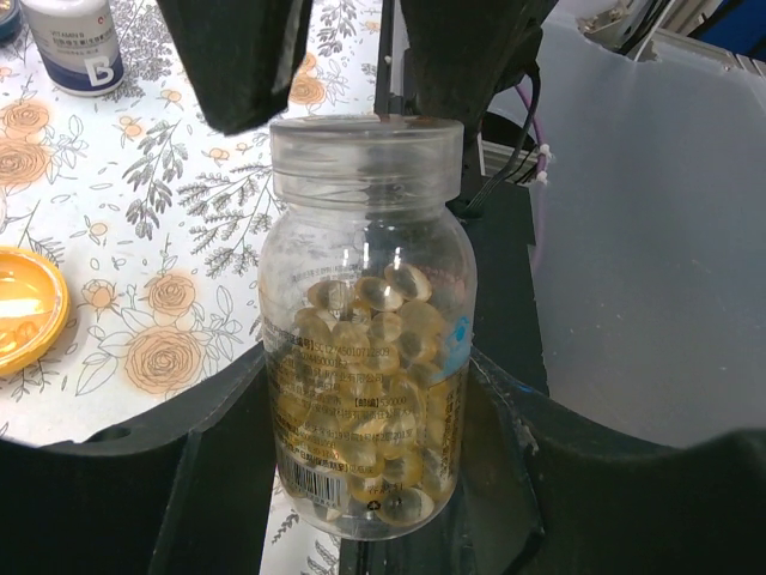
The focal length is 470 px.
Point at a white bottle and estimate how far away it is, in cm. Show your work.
Pixel: (72, 42)
Opposite edges: (39, 53), (117, 33)
Span in pixels = √((117 - 39)² + (53 - 33)²) = 81 px
Actual span ≈ 5.1 cm
Depth = focal length · actual span / span in pixels = 470 · 5.1 / 81 = 29.6 cm
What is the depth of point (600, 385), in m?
0.323
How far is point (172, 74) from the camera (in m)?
0.372
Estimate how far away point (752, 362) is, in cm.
37.1
